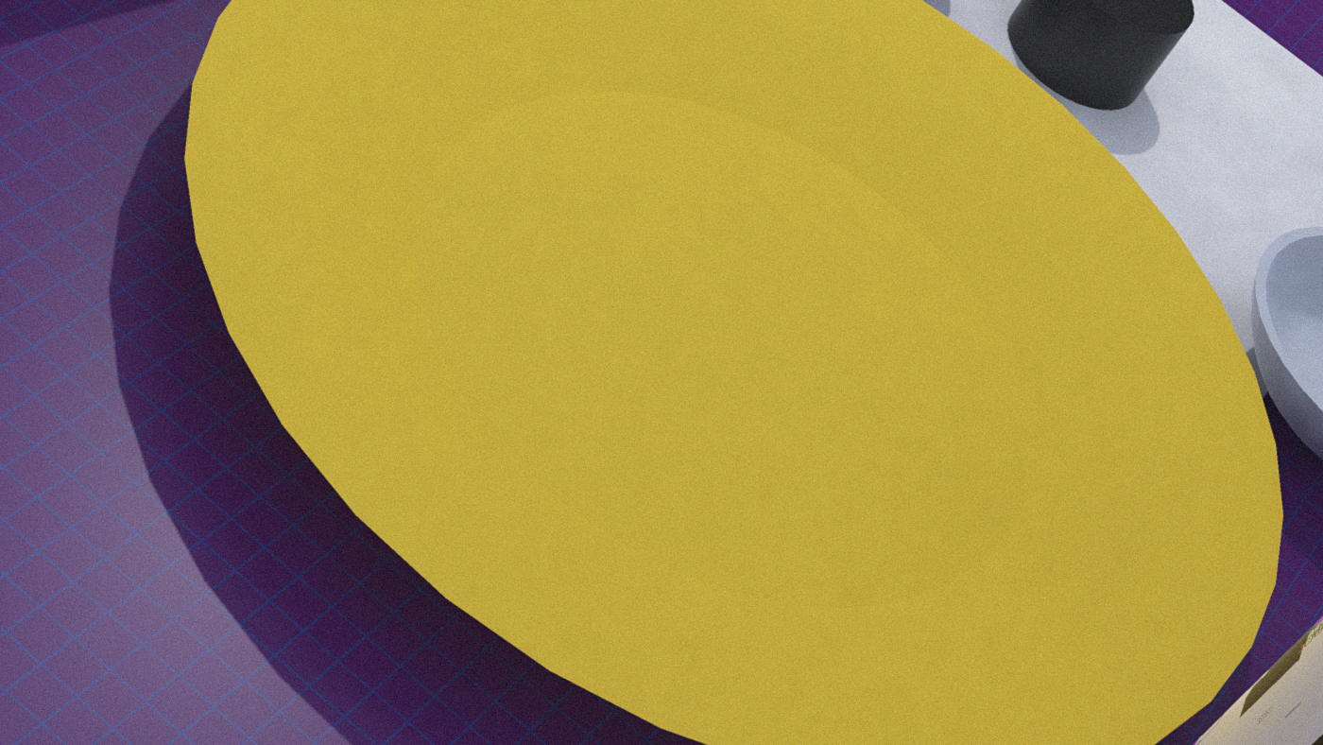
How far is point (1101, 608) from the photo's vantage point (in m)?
0.527

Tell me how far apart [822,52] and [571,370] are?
0.139 m

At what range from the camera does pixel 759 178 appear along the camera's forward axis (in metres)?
0.589

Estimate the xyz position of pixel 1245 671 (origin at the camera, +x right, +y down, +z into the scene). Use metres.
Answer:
(0.130, 0.067, 0.552)

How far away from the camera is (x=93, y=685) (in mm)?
428

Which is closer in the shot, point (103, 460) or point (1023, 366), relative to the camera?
point (103, 460)

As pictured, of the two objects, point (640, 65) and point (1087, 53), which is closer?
point (640, 65)

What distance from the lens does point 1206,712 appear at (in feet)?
1.767

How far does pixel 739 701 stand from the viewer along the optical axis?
46.2cm

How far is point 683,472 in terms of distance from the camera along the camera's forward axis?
51.5 centimetres

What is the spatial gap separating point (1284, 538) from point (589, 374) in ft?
0.593

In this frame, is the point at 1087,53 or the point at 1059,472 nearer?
the point at 1059,472

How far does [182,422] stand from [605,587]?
8.7cm

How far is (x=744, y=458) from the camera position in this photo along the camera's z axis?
0.525 meters

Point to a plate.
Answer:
[746, 359]

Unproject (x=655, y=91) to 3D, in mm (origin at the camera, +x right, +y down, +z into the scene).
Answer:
(-1, -67, 594)

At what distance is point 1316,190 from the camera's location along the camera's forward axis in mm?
696

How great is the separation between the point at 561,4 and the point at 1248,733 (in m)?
0.240
